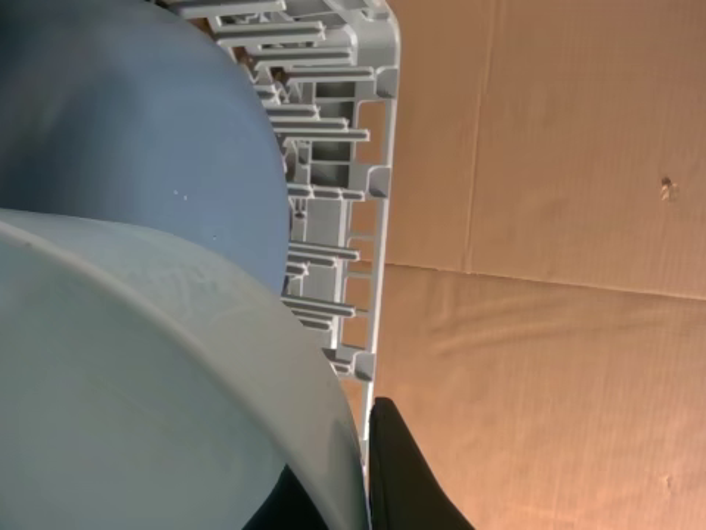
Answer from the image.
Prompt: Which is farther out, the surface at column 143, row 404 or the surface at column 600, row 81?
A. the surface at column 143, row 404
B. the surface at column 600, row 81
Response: B

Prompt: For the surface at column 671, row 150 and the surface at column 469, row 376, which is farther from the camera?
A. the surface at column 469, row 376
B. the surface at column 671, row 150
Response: A

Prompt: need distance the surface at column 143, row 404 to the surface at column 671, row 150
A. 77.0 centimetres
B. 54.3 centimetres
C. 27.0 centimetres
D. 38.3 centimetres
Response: B

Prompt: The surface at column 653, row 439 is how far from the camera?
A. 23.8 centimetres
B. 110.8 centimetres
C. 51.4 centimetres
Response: C

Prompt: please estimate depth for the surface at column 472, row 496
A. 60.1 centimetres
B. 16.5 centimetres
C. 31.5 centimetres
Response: A

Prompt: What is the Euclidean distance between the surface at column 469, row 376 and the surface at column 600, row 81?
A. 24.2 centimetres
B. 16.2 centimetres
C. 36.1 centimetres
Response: C

